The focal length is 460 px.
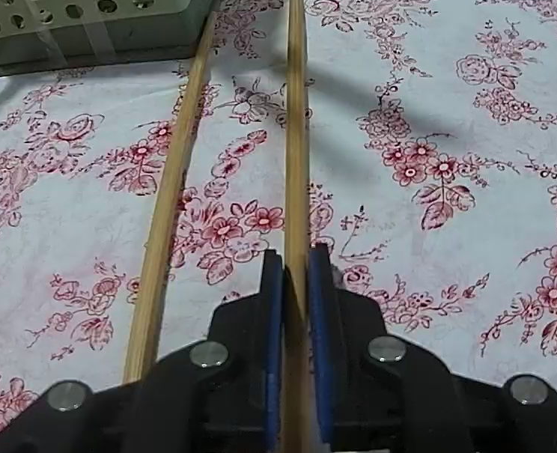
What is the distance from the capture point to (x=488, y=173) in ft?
0.471

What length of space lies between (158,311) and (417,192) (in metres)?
0.089

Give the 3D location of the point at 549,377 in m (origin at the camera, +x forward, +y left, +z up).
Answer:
(0.106, -0.073, -0.045)

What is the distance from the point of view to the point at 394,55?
18.0 centimetres

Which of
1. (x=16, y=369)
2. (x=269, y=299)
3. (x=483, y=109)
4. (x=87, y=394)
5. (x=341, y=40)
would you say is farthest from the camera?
(x=341, y=40)

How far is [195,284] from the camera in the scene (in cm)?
13.7

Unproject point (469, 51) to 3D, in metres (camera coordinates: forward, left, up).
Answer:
(0.177, -0.083, 0.074)

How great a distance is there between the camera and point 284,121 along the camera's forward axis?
0.546 ft

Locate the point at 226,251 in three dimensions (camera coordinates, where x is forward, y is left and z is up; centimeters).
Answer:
(14.1, 1.6, -0.8)

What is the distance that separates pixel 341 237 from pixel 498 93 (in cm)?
9.1

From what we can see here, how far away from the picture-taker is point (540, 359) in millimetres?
110

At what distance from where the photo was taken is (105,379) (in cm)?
12.4

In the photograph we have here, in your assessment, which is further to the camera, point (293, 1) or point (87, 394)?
point (293, 1)

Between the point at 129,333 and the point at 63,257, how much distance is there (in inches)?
1.55

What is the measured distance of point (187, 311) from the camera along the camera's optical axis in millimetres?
132

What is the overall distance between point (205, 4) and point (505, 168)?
155mm

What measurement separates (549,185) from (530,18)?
10.7 cm

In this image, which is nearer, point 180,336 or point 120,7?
point 180,336

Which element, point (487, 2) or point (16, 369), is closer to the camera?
point (16, 369)

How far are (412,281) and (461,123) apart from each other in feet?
0.219

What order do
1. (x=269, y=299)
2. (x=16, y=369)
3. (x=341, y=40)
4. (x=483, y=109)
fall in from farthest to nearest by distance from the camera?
(x=341, y=40) > (x=483, y=109) > (x=16, y=369) > (x=269, y=299)

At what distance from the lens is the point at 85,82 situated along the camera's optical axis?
19.6 cm

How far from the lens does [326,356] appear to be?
85 millimetres
